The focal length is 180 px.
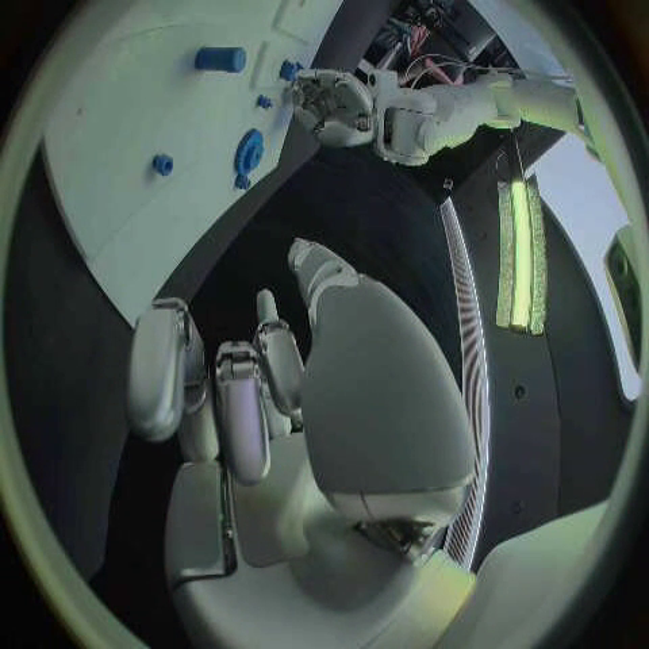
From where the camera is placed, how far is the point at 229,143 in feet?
0.577

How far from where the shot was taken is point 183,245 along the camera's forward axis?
0.200m

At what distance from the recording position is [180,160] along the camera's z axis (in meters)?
0.119

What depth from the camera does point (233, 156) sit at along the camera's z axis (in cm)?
20.0

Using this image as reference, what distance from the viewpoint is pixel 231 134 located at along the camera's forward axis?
0.552 ft

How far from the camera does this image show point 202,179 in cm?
16.9

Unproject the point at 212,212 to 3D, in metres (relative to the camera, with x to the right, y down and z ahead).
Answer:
(-0.169, -0.138, 0.236)

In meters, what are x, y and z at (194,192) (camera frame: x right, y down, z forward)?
(-0.154, -0.127, 0.168)

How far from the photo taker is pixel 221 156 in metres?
0.177

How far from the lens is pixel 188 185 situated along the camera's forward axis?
15.2cm

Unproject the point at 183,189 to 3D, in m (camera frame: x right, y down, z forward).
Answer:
(-0.153, -0.119, 0.147)

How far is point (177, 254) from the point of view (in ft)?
0.646
